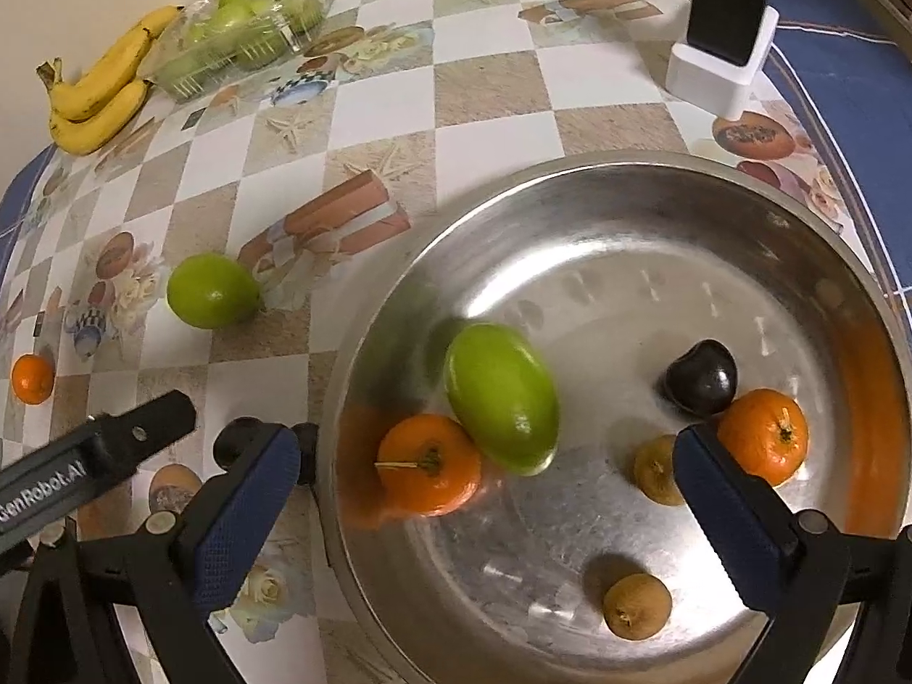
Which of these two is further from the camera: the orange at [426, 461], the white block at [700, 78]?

the white block

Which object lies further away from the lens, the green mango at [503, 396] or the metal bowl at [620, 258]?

the metal bowl

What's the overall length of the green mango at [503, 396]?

2.1 inches

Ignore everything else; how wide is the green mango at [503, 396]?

1.3 inches

